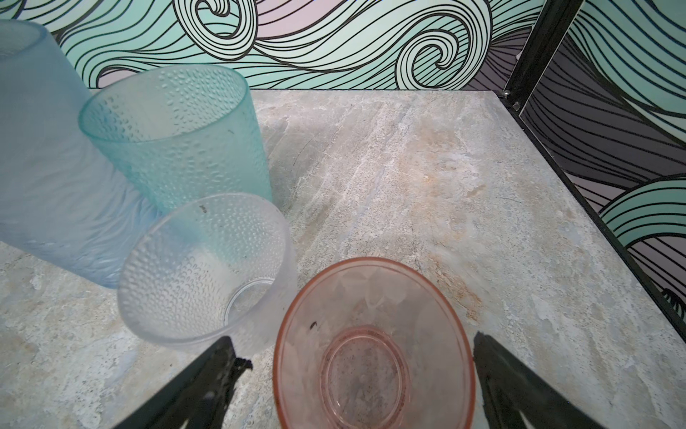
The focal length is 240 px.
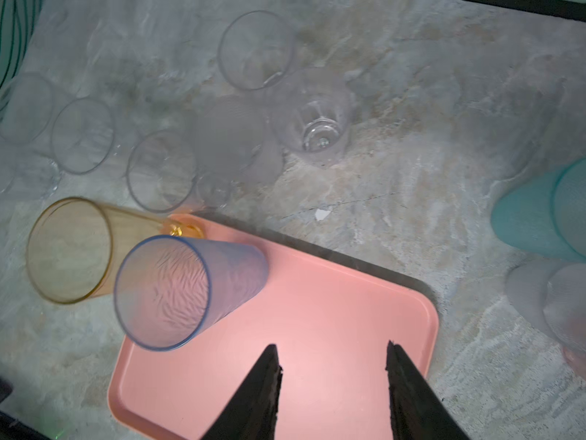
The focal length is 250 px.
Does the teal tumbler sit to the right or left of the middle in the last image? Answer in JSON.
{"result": "right"}
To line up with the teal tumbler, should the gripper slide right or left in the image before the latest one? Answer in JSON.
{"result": "left"}
